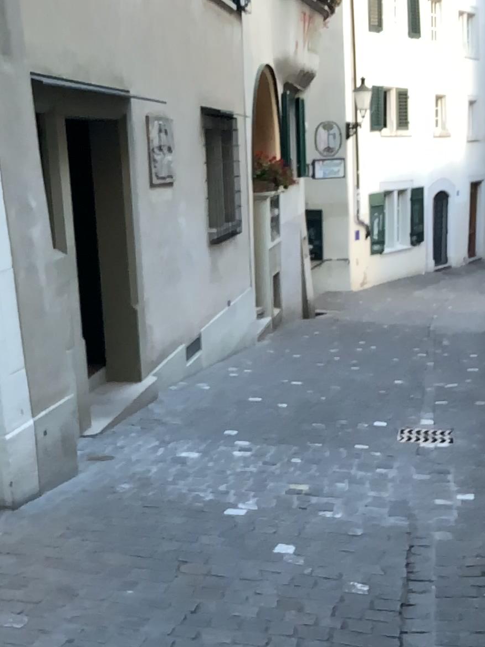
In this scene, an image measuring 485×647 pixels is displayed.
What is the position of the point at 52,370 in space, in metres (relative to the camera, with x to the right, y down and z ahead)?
(-1.01, 0.25, 4.75)

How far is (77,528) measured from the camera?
3800 mm

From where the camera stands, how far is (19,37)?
14.7 feet

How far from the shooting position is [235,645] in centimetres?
276

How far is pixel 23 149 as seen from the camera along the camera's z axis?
4283 millimetres

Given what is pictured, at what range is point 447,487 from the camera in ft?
15.0

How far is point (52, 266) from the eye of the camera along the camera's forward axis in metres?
4.90

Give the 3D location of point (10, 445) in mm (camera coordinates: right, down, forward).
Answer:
(-1052, 554, 4073)

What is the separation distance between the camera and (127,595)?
122 inches

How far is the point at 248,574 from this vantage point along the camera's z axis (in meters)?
3.35

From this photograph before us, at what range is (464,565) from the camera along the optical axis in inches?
136
